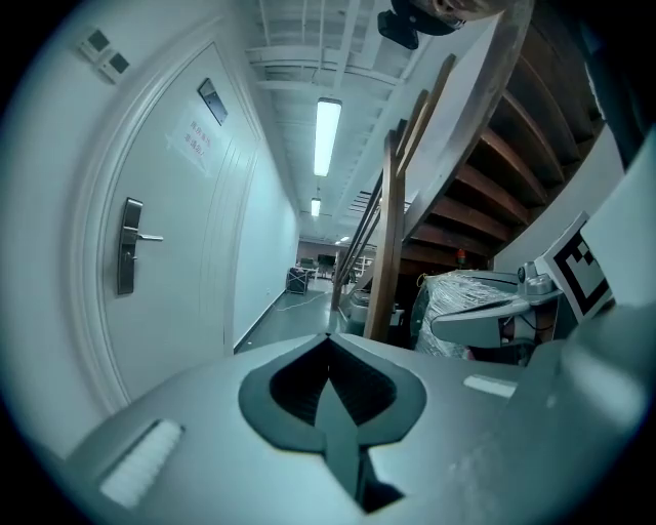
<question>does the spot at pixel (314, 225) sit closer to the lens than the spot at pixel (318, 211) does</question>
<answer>no</answer>
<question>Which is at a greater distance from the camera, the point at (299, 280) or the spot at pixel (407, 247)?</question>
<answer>point at (299, 280)</answer>
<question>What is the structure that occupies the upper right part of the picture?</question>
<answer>It is a staircase with wooden steps, seen from below.</answer>
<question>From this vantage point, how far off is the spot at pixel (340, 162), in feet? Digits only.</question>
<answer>7.1</answer>
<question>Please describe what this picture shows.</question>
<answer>The picture shows a fisheye view of an indoor corridor with a pale door on the left, lights on the ceiling, a wooden staircase on the right, and equipment partly wrapped in clear plastic beneath the stairs.</answer>
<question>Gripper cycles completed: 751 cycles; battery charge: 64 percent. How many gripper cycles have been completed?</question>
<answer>751 cycles</answer>
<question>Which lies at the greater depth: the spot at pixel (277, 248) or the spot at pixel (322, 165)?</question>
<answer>spot at pixel (277, 248)</answer>
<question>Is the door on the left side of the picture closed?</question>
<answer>Yes, the door on the left is closed.</answer>
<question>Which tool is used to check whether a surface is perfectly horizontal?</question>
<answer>A spirit level</answer>
